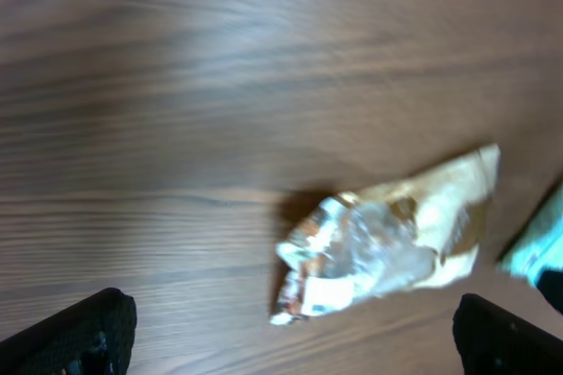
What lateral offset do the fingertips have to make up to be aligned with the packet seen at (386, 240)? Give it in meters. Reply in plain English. The arm's lateral step to align the jaws with the packet seen at (386, 240) is 0.08 meters to the right.
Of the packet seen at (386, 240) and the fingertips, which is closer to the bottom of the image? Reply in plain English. The fingertips are closer to the bottom edge than the packet seen at (386, 240).
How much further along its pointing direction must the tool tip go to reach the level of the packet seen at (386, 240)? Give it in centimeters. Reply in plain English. Depth-wise, along the approach, the packet seen at (386, 240) lies in front of the fingers by 16 centimeters.
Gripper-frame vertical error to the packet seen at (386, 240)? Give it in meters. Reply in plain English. The up/down move of the end effector in its own frame that lines it up with the packet seen at (386, 240) is 0.09 meters down.
